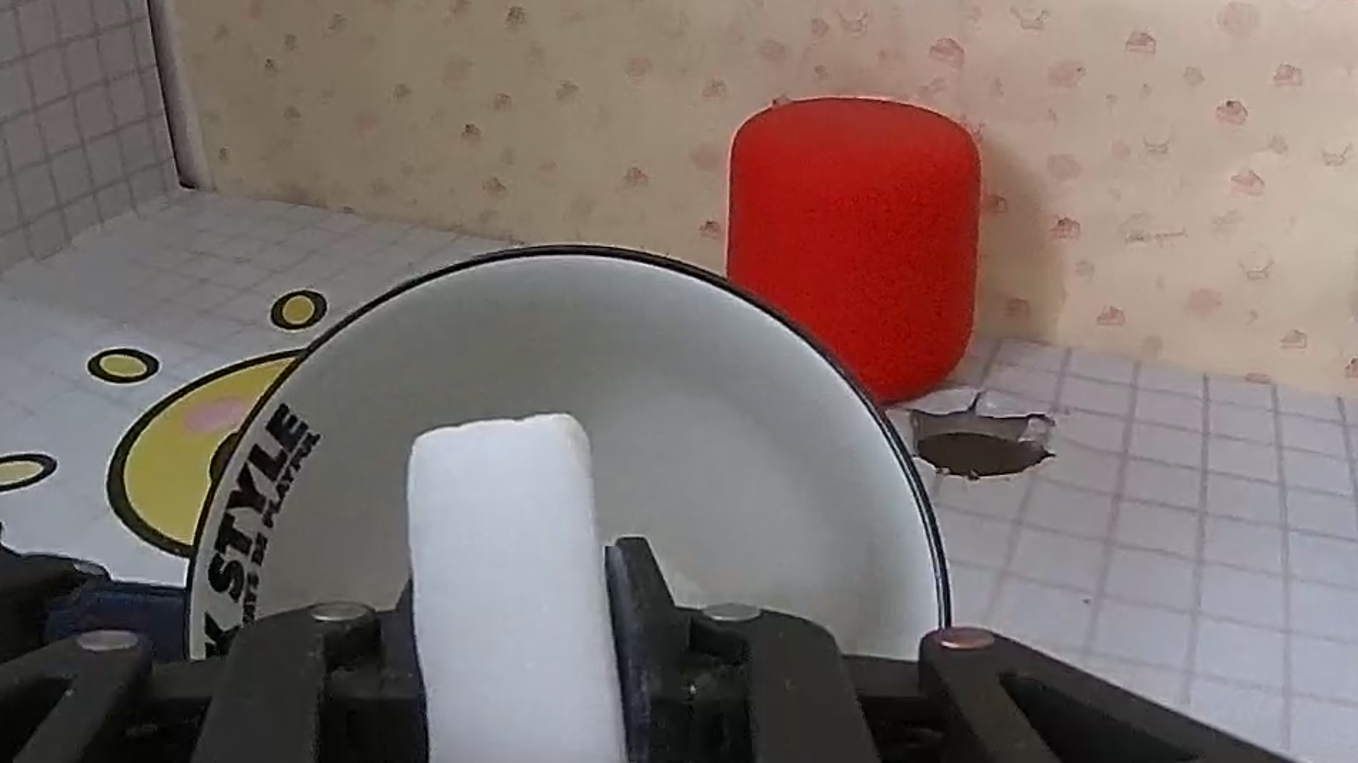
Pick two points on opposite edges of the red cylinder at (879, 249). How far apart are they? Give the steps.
Real size ≈ 7.6 cm
Edges: (727, 243), (978, 254)
Apparent size = √((978 − 727)² + (254 − 243)²) = 251 px
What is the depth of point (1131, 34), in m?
0.28
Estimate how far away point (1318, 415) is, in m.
0.27
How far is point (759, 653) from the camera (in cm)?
8.8
